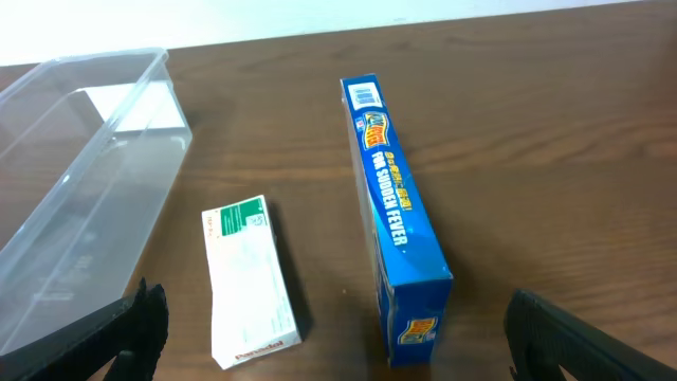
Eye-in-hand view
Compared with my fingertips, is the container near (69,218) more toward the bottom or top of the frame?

Top.

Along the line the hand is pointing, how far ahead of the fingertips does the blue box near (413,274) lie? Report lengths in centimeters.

3.4 centimeters.

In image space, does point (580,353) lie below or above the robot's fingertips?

Below.

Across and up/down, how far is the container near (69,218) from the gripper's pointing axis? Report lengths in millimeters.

165 millimeters to the left; 33 millimeters down.

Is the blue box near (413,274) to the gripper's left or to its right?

Right.

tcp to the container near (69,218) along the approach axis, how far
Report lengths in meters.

0.111 meters.

